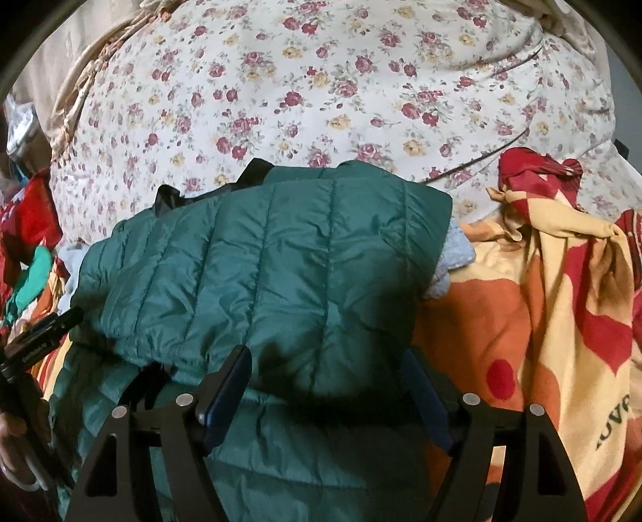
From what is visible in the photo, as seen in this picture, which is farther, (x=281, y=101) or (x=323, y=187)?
(x=281, y=101)

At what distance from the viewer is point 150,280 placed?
0.559ft

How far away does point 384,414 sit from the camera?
12.9cm

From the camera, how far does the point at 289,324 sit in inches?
5.81

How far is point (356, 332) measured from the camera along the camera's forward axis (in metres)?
0.142

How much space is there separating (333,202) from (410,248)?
2.62 inches

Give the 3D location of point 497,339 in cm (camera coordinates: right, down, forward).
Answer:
(14.9, 4.8, 17.0)

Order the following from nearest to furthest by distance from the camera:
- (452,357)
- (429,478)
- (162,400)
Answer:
1. (429,478)
2. (162,400)
3. (452,357)

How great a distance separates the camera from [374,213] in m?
0.168

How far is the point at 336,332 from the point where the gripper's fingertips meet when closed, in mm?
18

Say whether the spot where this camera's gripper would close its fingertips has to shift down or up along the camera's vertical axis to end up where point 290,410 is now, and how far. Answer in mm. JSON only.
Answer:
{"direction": "down", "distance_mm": 43}

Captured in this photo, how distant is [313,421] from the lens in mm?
133

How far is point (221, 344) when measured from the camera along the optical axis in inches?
5.71

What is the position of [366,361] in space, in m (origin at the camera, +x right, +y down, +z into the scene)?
(0.025, 0.044, 0.136)

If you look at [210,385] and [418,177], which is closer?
[210,385]

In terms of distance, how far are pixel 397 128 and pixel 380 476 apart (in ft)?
1.129

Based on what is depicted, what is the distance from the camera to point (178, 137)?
29.8 centimetres

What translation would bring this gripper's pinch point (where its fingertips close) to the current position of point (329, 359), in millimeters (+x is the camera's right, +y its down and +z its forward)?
(3, 7, 8)

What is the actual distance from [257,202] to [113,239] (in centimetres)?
21.4

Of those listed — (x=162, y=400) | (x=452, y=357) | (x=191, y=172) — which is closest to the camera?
(x=162, y=400)

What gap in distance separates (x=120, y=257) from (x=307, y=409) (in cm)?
26.2

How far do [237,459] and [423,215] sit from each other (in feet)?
0.688

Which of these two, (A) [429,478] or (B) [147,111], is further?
(B) [147,111]

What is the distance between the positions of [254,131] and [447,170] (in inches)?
10.14

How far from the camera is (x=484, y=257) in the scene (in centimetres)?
24.5

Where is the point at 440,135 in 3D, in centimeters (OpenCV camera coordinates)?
(14.8, -18.7, 24.5)

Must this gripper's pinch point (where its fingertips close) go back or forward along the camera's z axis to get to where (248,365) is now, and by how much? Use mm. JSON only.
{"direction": "back", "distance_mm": 26}
